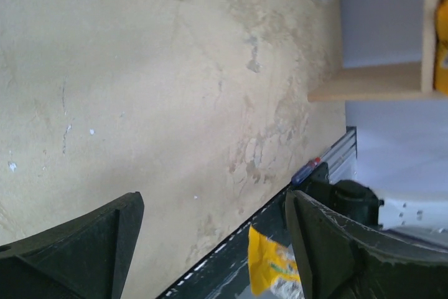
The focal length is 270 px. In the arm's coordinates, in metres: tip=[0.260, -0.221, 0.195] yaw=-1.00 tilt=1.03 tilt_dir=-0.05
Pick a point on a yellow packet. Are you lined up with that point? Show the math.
Yellow packet: pixel (273, 268)
Spot straight below the gripper: (98, 167)
Gap right in the picture ≈ 0.048 m
Gap up in the picture ≈ -0.055 m
Picture right, in the arm's axes = (cos(yaw), sin(yaw)) = (cos(-1.00), sin(-1.00)) = (0.540, -0.841)
Picture up, in the arm's axes = (-sin(yaw), cos(yaw)) = (0.841, 0.540)
Move = gap right × picture right + gap up × picture up = 0.048 × (0.540, -0.841) + (-0.055) × (0.841, 0.540) = (-0.020, -0.070) m
New position = tip + move = (0.260, -0.221) + (-0.020, -0.070) = (0.240, -0.291) m
Length of the move = √((-0.020)² + (-0.070)²) = 0.073 m
Lined up (within 0.02 m)? 0.073 ≥ 0.02, so no
